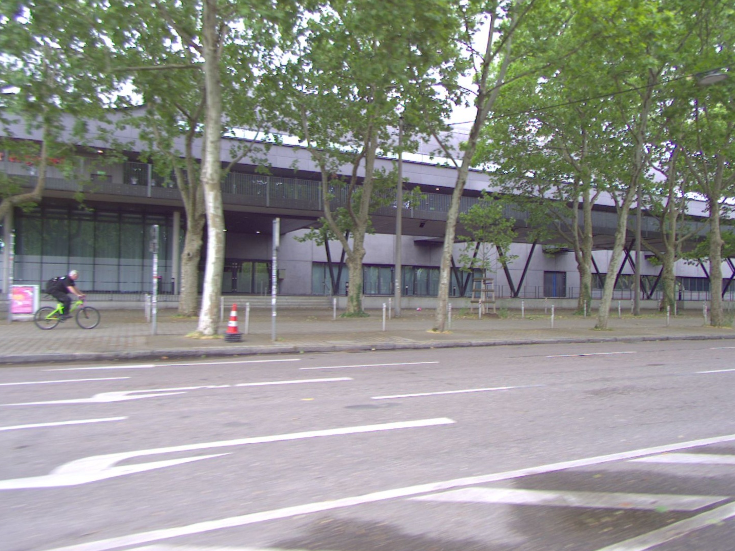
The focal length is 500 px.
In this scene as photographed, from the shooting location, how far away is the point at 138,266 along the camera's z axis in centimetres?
2847

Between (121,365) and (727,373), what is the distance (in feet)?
35.6

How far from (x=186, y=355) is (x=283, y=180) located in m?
17.8

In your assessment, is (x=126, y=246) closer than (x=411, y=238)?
Yes

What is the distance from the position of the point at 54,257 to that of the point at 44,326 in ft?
47.6

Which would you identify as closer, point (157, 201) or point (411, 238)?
point (157, 201)

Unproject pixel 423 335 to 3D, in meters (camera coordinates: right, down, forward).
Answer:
(1.62, 1.70, 14.77)

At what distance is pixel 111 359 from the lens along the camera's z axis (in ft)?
33.2

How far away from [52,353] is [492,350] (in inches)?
389

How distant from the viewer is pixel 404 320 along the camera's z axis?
19.7 meters

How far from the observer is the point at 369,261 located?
144ft

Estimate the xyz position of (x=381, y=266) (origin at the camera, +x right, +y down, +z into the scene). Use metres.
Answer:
(1.24, -0.74, 44.47)

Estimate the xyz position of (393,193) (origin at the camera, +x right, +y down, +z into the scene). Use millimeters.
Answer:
(1282, -4010, 25746)

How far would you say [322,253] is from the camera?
137 ft

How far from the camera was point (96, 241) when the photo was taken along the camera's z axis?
91.1ft

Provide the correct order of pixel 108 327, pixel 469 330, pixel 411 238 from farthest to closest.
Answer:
pixel 411 238 > pixel 469 330 > pixel 108 327

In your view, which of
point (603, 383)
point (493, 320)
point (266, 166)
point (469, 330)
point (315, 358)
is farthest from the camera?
point (266, 166)

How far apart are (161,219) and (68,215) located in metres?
4.74

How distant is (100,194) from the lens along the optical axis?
25316 millimetres

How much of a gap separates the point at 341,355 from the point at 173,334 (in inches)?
188

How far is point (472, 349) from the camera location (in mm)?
12693

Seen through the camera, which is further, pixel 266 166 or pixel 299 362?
pixel 266 166

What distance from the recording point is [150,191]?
2486 cm
